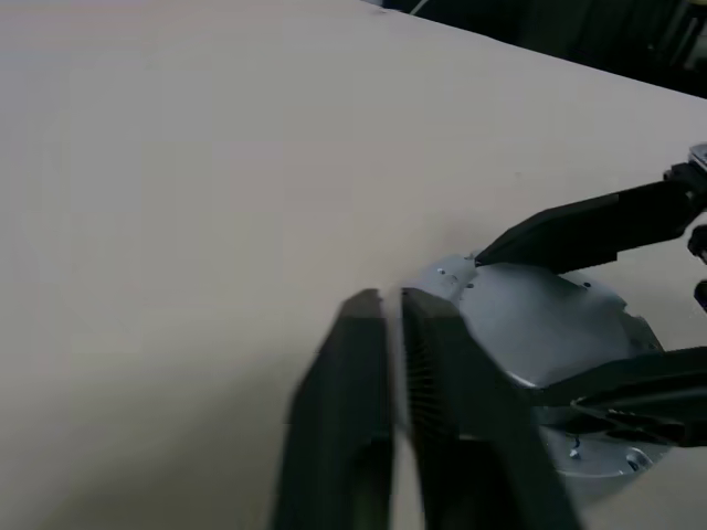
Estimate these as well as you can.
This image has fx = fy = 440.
Seen from the camera, the lid at pixel (541, 332) lies at a depth of 162 mm.
The spot at (591, 294) lies at roughly 178 mm from the camera.
From the camera's viewpoint, the closer of the spot at (608, 486) and the spot at (354, 347) is the spot at (354, 347).
The spot at (694, 194) lies at roughly 163 mm from the camera.
